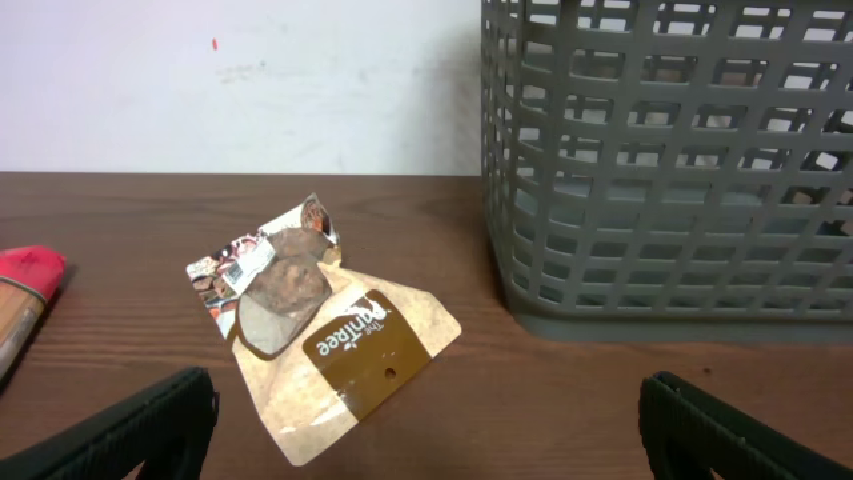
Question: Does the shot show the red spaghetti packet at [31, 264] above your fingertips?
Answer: yes

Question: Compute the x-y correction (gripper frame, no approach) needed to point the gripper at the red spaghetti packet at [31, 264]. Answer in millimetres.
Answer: 326 millimetres left / 100 millimetres down

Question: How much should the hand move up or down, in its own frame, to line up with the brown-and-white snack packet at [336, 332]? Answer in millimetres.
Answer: 116 millimetres down

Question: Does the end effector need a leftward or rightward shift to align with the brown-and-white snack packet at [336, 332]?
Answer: left

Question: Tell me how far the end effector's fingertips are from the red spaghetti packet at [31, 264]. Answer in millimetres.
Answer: 413 millimetres

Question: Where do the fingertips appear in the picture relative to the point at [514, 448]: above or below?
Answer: above

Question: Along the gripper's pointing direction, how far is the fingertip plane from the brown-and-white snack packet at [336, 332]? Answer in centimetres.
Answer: 16.9 centimetres

